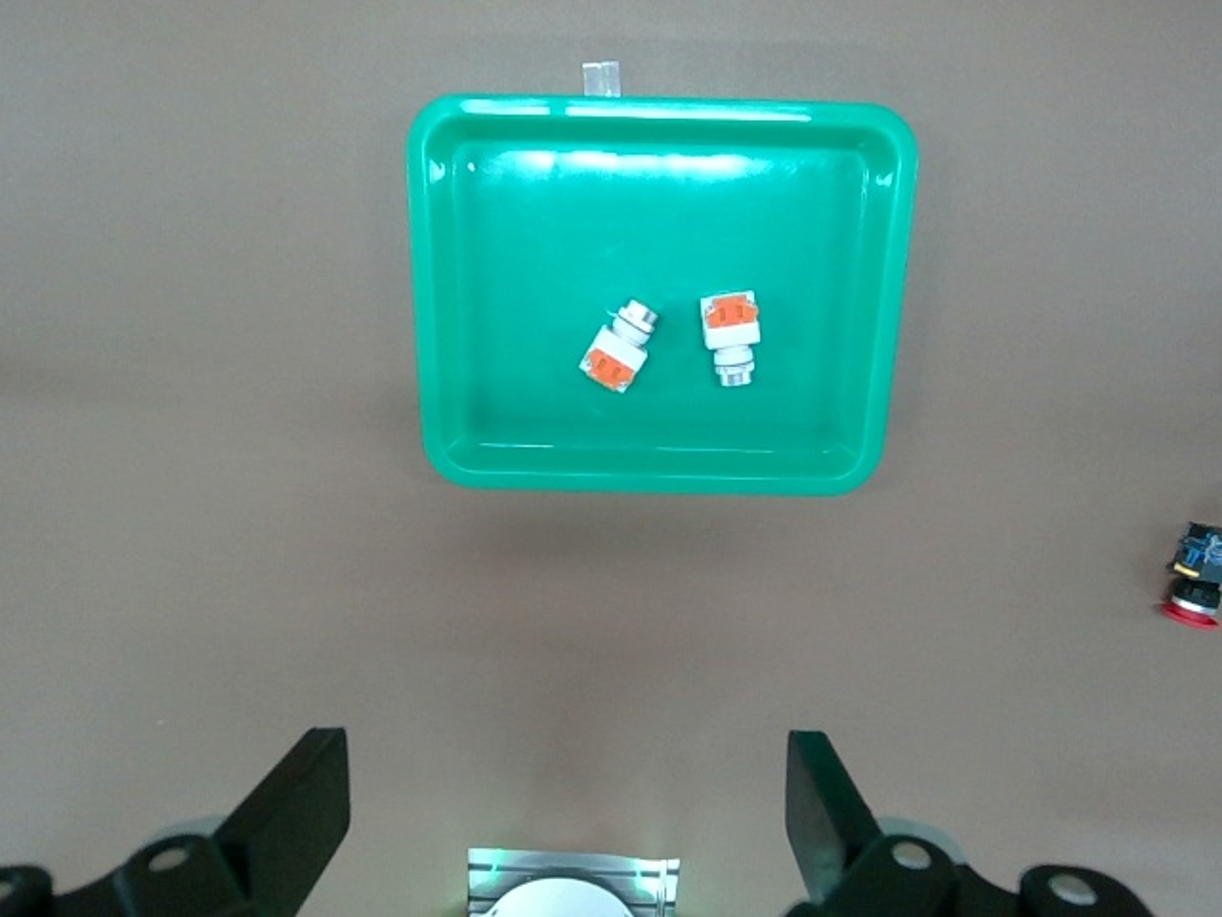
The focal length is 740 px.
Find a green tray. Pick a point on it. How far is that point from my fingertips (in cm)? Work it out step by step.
Where the fingertips would meet: at (570, 746), depth ≈ 16.4 cm
Green tray: at (558, 209), depth ≈ 51.3 cm
Forward = object depth - fingertip depth = 51.3 - 16.4 = 34.9 cm
Right of the fingertips ≈ -3.0 cm
Down from the fingertips ≈ -24.1 cm
Distance = √(forward² + right² + down²) = √(34.9² + (-3.0)² + (-24.1)²) = 42.5 cm
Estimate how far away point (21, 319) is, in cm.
53.6
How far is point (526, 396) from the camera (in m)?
0.55
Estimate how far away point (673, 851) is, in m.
0.67
